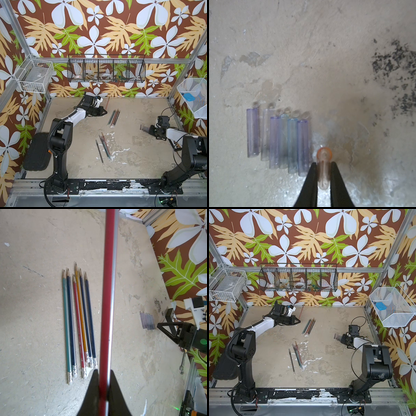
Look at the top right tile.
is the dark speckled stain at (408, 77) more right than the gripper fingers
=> yes
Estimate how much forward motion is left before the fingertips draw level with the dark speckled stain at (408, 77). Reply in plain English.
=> For the fingertips to be even with the dark speckled stain at (408, 77), the arm must advance 1.2 inches.
